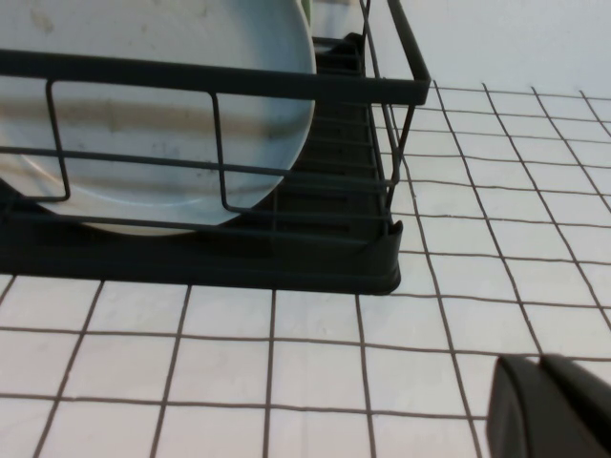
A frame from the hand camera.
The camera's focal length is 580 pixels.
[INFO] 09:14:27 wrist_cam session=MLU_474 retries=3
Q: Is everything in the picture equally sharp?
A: No, the dark object in the lower right corner is blurry, while the rack is fairly clear.
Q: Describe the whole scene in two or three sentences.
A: A black rack holding a pale plate stands on a white surface marked with a grid of dark lines. A dark, blurry object, probably part of the gripper, pokes into the lower right corner.
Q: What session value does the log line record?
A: MLU_474
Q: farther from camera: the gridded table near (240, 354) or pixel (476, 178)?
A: Pixel (476, 178).
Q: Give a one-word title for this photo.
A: Kitchenware
